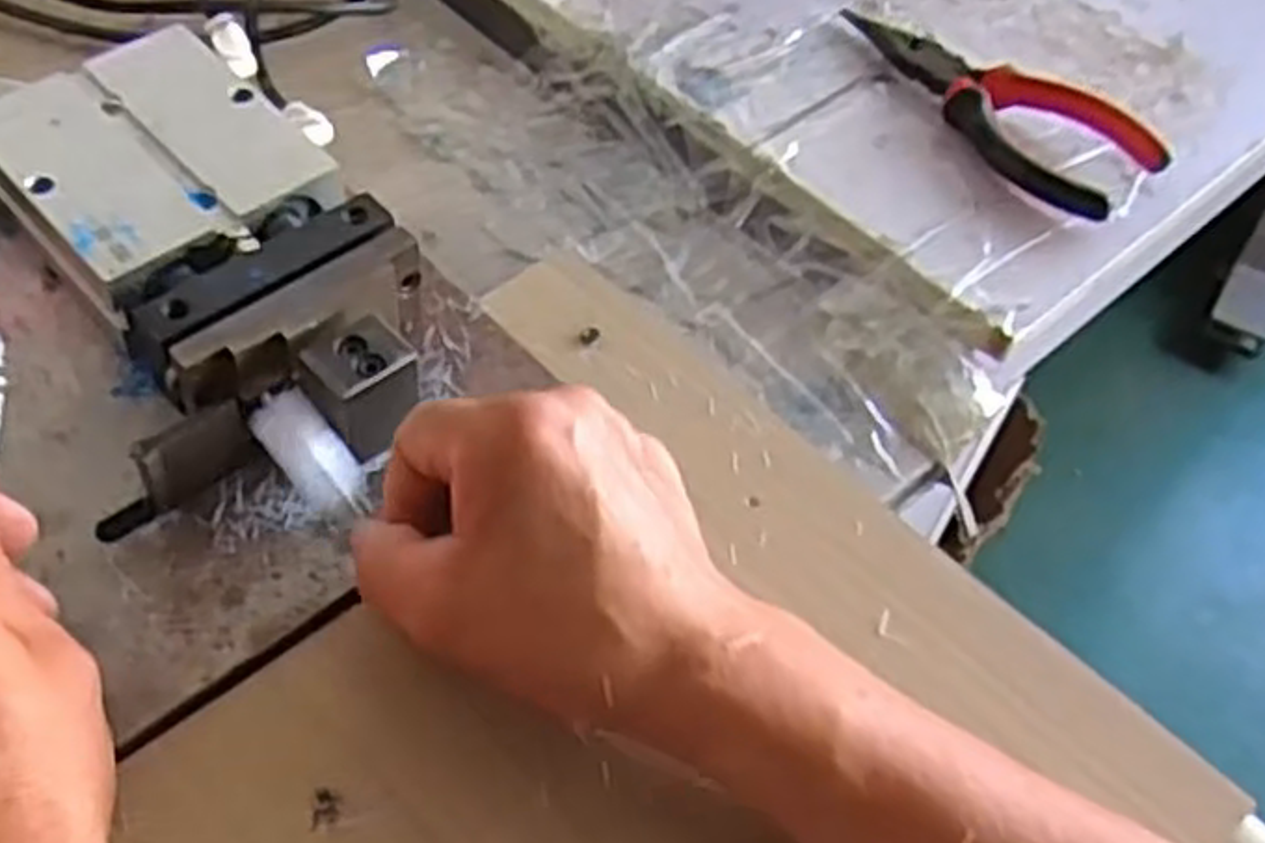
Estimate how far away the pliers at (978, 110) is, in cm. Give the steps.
Opposite edges: (841, 11), (1163, 171)
Physical span across the view ~ 15.5 cm
Span in the image = sqrt((1163 - 841)**2 + (171 - 11)**2) = 360 px
Focal length ~ 1260 px
Distance = focal length * physical span / span in the image = 1260 * 15.5 / 360 = 54.2 cm
